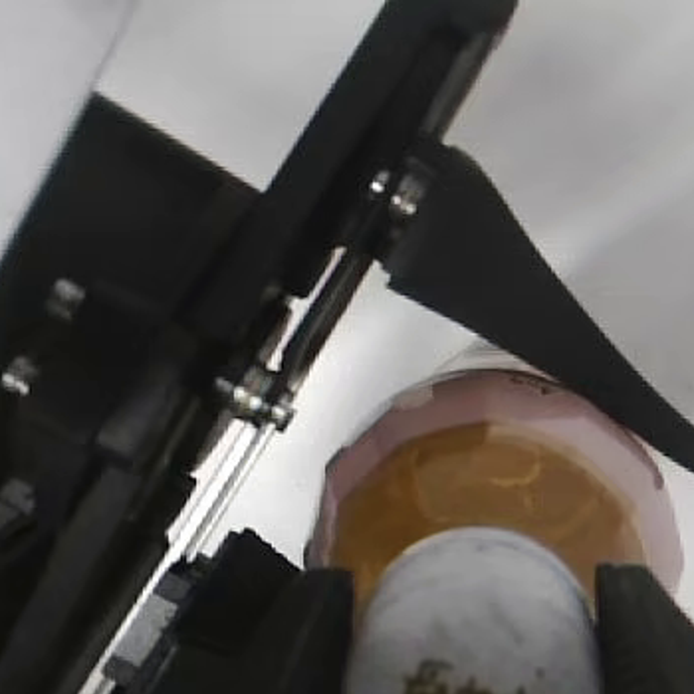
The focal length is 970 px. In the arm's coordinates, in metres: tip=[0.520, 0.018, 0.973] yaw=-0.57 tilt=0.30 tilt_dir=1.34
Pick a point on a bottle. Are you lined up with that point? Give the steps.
Bottle: pixel (474, 506)
Going straight down, the gripper lands at: (477, 644)
Gap right in the image ≈ -0.003 m
Gap up in the image ≈ 0.011 m
Image right, in the arm's axes = (cos(yaw), sin(yaw)) = (cos(-0.57), sin(-0.57)) = (0.842, -0.540)
Image up, in the arm's axes = (-sin(yaw), cos(yaw)) = (0.540, 0.842)
Move = gap right × image right + gap up × image up = -0.003 × (0.842, -0.540) + 0.011 × (0.540, 0.842) = (0.003, 0.011) m
Goal = tip + move = (0.520, 0.018) + (0.003, 0.011) = (0.523, 0.029) m
Length of the move = √(0.003² + 0.011²) = 0.011 m
Lined up (within 0.02 m)? 0.011 < 0.02, so yes
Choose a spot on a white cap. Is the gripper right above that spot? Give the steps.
White cap: pixel (474, 673)
Going straight down, the gripper lands at: (477, 644)
Gap right in the image ≈ 0.001 m
Gap up in the image ≈ 0.002 m
Image right, in the arm's axes = (cos(yaw), sin(yaw)) = (cos(-0.57), sin(-0.57)) = (0.842, -0.540)
Image up, in the arm's axes = (-sin(yaw), cos(yaw)) = (0.540, 0.842)
Move = gap right × image right + gap up × image up = 0.001 × (0.842, -0.540) + 0.002 × (0.540, 0.842) = (0.002, 0.001) m
Goal = tip + move = (0.520, 0.018) + (0.002, 0.001) = (0.522, 0.019) m
Length of the move = √(0.002² + 0.001²) = 0.002 m
Lined up (within 0.02 m)? 0.002 < 0.02, so yes
